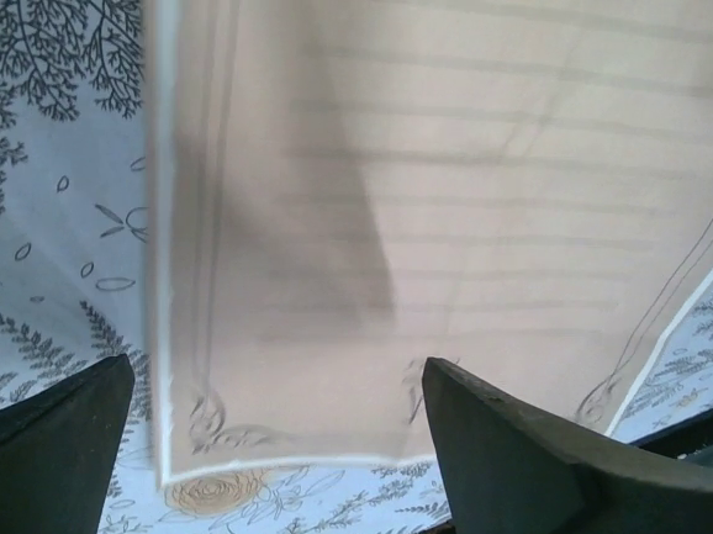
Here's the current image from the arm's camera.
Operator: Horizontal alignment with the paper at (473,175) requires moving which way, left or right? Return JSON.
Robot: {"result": "right"}
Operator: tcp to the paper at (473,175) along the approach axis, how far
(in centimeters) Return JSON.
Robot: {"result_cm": 3.9}
